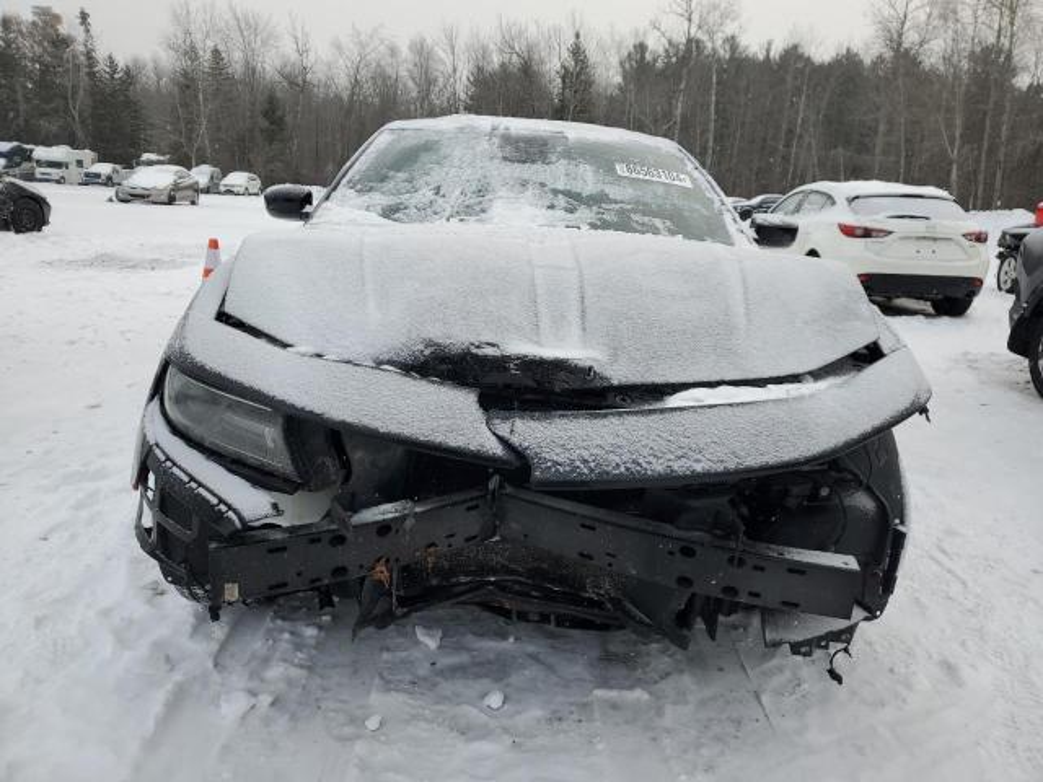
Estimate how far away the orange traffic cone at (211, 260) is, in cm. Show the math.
Opposite edges: (214, 237), (206, 279)
Real size ≈ 33.9 cm
Size in pixels = √((214 - 206)² + (279 - 237)²) = 43 px
Focal length ≈ 730 px
Depth = focal length × real size / size in pixels = 730 × 33.9 / 43 = 575.5 cm
